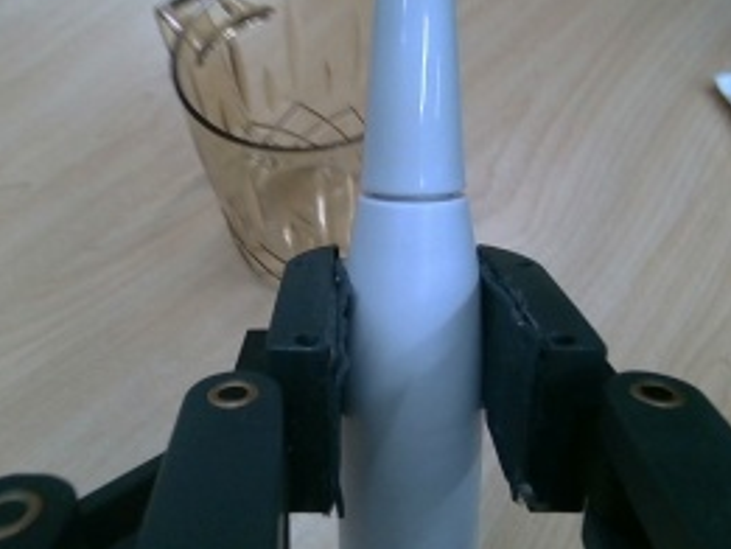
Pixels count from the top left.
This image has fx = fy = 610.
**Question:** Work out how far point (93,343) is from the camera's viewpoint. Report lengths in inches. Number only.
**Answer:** 9.4

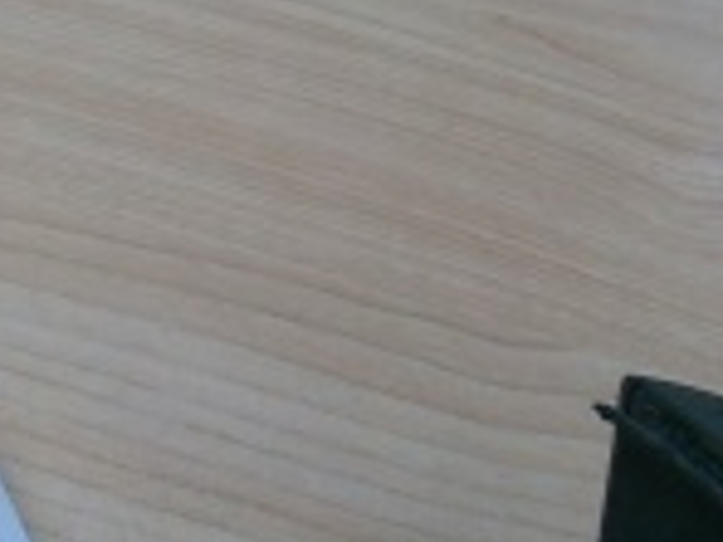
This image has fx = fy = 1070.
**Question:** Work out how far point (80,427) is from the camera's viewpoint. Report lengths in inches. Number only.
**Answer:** 6.9

